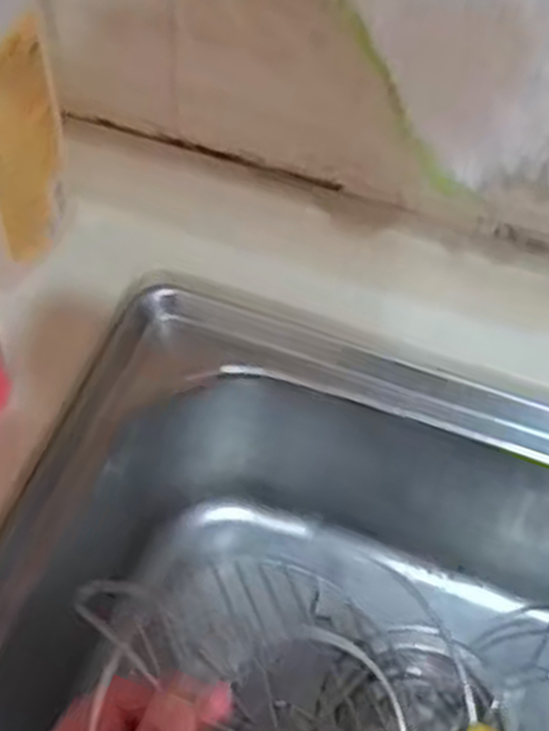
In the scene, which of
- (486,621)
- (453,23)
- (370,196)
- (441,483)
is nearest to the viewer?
(453,23)

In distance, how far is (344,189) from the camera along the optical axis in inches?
24.80

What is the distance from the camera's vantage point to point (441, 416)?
2.172 ft

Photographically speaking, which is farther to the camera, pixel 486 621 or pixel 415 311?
pixel 486 621

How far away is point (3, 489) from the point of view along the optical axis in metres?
0.571

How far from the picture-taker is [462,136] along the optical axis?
0.407m

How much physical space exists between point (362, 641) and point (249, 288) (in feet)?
0.869

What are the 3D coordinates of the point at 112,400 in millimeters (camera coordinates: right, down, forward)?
(-103, 22, 643)

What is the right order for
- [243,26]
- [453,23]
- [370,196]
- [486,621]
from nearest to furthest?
[453,23] < [243,26] < [370,196] < [486,621]

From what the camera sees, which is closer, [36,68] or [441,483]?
[36,68]

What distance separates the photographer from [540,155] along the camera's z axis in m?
0.405

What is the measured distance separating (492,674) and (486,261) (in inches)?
11.49

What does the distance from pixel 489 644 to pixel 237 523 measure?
7.61 inches

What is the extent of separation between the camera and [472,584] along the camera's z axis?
76.2cm

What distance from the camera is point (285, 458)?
2.616 feet

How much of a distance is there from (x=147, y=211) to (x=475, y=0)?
0.337 metres

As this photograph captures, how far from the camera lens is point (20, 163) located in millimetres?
577

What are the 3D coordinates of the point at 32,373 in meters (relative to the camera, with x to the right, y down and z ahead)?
(-0.148, 0.005, 0.617)

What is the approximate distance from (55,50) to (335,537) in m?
0.400

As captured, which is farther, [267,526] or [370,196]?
[267,526]

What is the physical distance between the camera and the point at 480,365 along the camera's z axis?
2.127ft

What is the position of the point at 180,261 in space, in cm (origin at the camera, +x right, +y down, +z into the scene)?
(-6.1, -6.7, 65.5)

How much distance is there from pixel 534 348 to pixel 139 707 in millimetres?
355
